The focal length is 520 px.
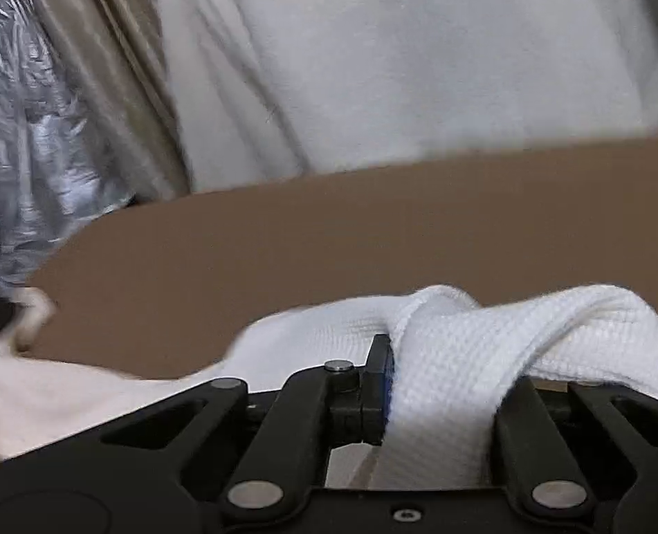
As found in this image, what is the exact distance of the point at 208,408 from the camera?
0.084 m

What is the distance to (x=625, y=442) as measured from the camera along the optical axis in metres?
0.062

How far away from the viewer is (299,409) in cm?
8.5

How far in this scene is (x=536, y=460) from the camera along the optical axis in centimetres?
6.3

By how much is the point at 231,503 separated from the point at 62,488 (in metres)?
0.023

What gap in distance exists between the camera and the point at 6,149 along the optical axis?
1031 mm

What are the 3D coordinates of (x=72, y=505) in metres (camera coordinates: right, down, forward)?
(-0.033, 0.030, 0.054)

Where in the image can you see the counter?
[620,221]

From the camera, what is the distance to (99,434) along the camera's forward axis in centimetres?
7.4

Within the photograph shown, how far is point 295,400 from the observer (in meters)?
0.089

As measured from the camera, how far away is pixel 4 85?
3.287 ft

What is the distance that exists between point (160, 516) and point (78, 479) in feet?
0.048

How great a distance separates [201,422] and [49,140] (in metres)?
1.234

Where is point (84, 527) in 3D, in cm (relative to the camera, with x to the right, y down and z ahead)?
(-3.0, 3.0, 5.1)
